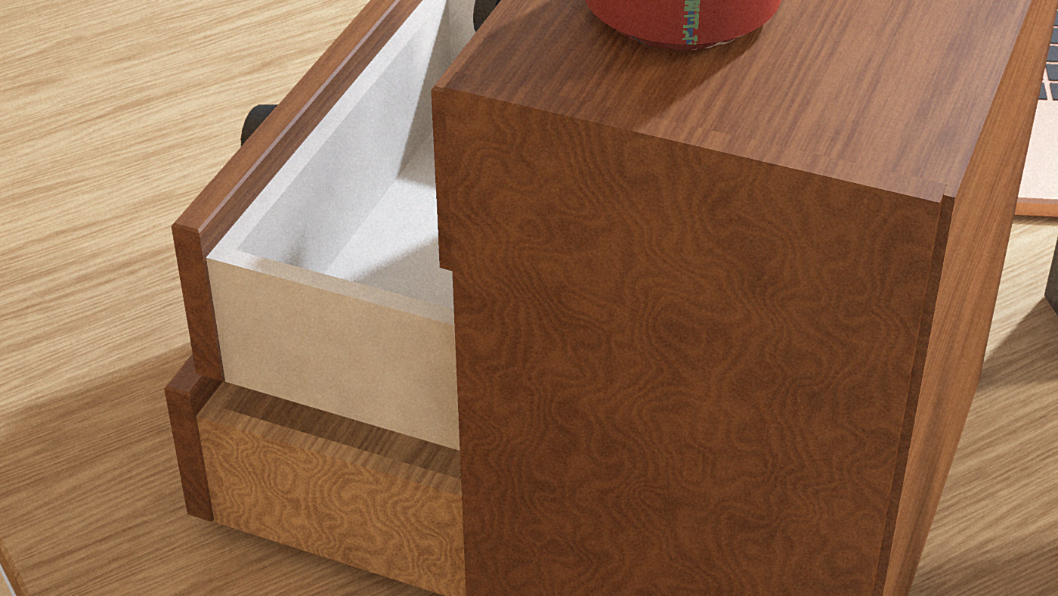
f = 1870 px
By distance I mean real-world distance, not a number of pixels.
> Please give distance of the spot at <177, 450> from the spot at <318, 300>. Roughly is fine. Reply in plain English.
In the real scene, the spot at <177, 450> and the spot at <318, 300> are separated by 13 centimeters, point to point.
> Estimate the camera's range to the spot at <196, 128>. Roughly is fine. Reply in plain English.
From the lens, the spot at <196, 128> is about 104 centimeters away.
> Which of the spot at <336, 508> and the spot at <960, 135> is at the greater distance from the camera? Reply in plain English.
For the spot at <336, 508> versus the spot at <960, 135>, the deeper object is the spot at <336, 508>.
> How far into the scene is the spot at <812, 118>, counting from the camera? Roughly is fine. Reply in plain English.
The spot at <812, 118> appears at a camera distance of 57 centimeters.
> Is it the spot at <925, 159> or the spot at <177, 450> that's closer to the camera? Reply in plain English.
Between the spot at <925, 159> and the spot at <177, 450>, the one more in the foreground is the spot at <925, 159>.
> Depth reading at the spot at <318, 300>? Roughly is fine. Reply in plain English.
The distance between the camera and the spot at <318, 300> comes out to 69 centimeters.
